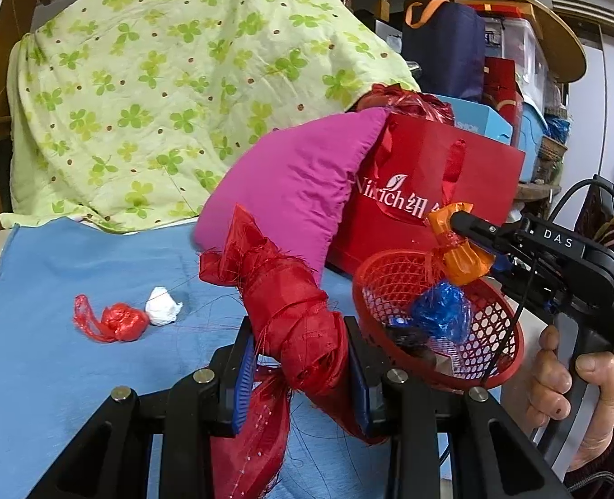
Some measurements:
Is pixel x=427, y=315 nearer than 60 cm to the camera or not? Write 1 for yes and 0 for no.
1
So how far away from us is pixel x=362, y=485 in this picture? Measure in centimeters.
21.5 cm.
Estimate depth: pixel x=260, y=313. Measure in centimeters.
10.5 cm.
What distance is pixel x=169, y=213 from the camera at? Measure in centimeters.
80.6 cm.
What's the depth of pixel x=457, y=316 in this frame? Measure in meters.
0.322 m.
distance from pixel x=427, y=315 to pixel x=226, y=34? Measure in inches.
42.0 in.
